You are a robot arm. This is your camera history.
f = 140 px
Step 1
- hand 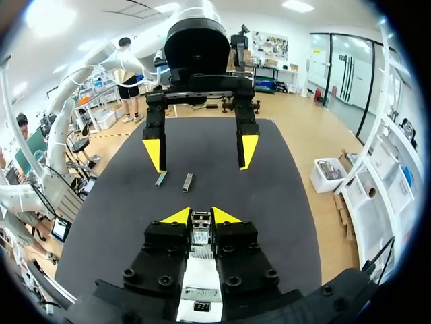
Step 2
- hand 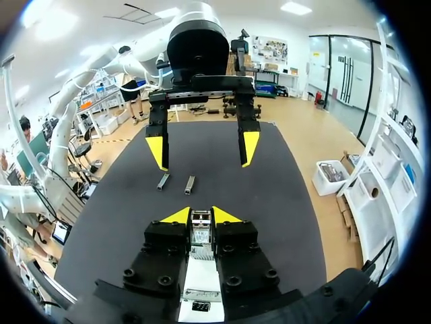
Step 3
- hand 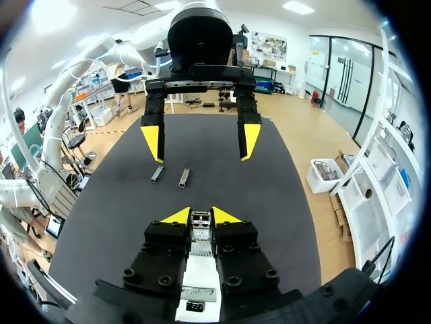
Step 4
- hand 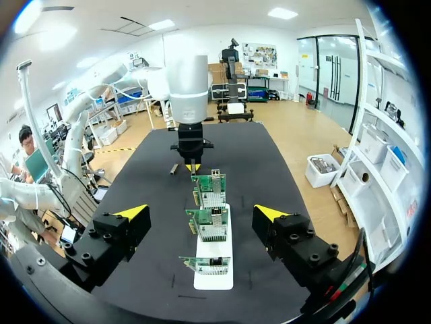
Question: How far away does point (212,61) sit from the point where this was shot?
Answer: 308 centimetres

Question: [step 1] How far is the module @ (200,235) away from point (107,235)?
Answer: 32 centimetres

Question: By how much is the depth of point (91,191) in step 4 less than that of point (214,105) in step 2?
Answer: 181 centimetres

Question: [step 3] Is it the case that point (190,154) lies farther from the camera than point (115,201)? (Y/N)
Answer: Y

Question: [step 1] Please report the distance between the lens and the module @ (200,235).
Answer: 10 centimetres

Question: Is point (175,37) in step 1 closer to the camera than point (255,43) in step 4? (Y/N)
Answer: Y

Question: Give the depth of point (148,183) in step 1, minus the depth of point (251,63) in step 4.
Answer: -268 centimetres

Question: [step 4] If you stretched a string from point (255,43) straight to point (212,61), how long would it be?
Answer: 132 centimetres

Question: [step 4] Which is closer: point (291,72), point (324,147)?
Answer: point (324,147)

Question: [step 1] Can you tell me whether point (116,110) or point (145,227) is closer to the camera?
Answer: point (145,227)

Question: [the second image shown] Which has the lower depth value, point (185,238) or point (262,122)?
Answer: point (185,238)

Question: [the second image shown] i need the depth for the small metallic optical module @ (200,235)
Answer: 10 centimetres

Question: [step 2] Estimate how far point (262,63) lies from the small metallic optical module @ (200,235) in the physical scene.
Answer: 396 centimetres

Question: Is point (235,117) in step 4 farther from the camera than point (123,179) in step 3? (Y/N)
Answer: Y

